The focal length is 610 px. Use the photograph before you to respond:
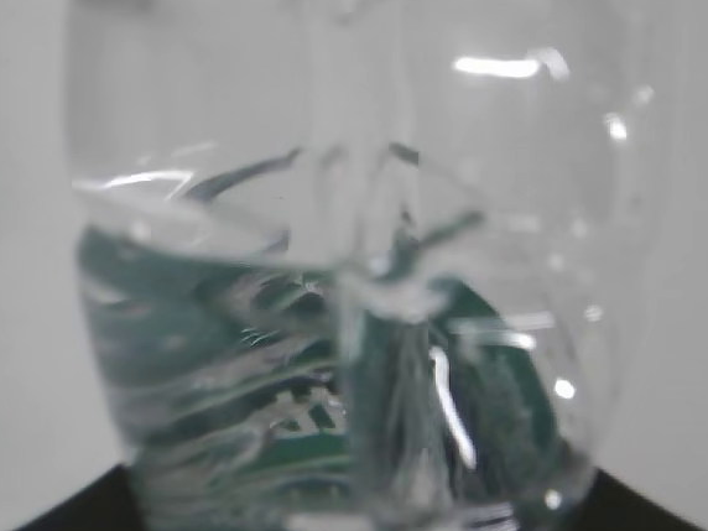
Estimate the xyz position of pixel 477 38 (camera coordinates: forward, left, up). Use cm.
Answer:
(32.2, -6.6, 12.1)

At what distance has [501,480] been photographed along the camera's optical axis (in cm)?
8.2

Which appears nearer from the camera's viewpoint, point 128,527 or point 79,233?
point 128,527

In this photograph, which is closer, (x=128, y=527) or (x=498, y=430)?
(x=128, y=527)

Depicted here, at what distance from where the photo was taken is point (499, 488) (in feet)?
0.271

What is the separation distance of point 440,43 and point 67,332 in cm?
24.1

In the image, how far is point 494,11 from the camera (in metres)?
0.321

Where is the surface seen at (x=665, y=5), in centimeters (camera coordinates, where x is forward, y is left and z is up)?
(31.6, -16.2, 13.5)

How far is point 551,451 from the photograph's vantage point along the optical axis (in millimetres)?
84

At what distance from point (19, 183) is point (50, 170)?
23 millimetres

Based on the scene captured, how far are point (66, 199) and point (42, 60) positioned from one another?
67 mm

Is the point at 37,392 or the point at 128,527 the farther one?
the point at 37,392

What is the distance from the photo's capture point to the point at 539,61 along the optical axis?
0.323 m

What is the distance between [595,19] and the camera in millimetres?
321

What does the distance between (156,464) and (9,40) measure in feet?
0.855

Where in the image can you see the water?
(357, 381)

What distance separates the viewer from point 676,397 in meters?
0.320

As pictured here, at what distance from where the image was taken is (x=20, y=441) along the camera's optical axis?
0.266 meters
